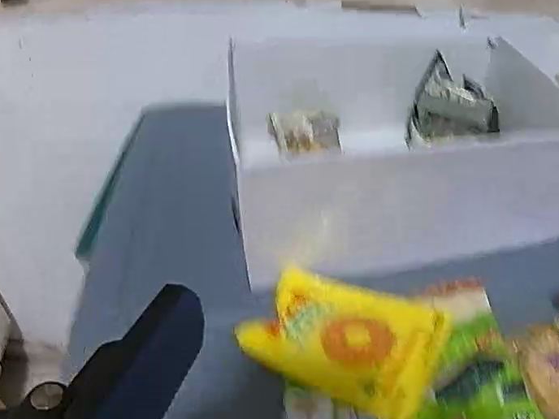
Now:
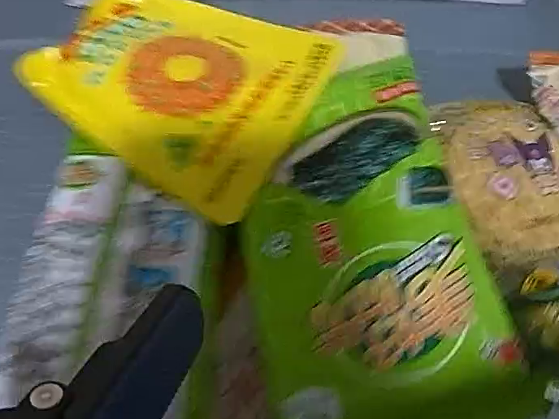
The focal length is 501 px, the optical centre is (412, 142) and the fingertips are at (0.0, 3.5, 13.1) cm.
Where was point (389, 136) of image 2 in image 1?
[488, 368]
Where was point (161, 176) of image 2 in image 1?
[361, 404]
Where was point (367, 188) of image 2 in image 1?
[479, 397]
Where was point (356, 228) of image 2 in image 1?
[476, 418]
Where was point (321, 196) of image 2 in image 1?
[454, 405]
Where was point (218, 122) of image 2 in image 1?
[386, 370]
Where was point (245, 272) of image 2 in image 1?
out of view
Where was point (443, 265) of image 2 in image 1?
out of view
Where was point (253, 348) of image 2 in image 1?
out of view
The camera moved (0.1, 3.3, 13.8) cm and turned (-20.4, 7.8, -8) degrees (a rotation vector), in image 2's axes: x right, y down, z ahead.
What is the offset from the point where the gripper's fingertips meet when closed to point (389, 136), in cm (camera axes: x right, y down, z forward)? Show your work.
In image 1: (488, 368)
Lens distortion: too large to triangulate
Depth ≈ 17.0 cm
Right of the camera = (x - centre x) · depth / focal length = (389 - 412) · 17.0 / 501 = -0.8 cm
Down from the camera = (y - centre y) · depth / focal length = (136 - 142) · 17.0 / 501 = -0.2 cm
From the fingertips = (right, down, depth) - fingertips = (-0.8, -0.2, 17.0) - (0.0, 3.5, 13.1) = (-0.8, -3.7, 3.9) cm
Between the fingers? no
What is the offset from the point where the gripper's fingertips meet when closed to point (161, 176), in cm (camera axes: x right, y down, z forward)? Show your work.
In image 1: (361, 404)
Lens distortion: too large to triangulate
Depth ≈ 15.2 cm
Right of the camera ≈ -8.4 cm
Down from the camera ≈ 1.1 cm
From the fingertips = (right, down, depth) - fingertips = (-8.4, 1.1, 15.2) - (0.0, 3.5, 13.1) = (-8.4, -2.4, 2.1) cm
Between the fingers? no
